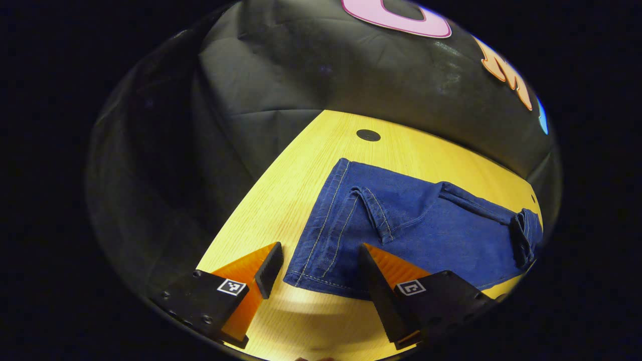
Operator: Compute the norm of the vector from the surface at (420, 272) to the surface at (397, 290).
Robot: 1.2 inches.
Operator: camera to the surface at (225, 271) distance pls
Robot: 3.2 inches.
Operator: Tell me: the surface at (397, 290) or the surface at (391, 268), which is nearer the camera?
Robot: The surface at (397, 290).
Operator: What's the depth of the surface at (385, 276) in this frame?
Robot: 3.2 inches.
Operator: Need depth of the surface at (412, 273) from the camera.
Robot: 3.1 inches.
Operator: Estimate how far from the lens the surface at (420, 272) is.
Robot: 3.0 inches.
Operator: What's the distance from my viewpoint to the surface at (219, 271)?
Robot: 3.1 inches.
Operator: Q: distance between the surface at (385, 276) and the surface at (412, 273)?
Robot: 0.8 inches.
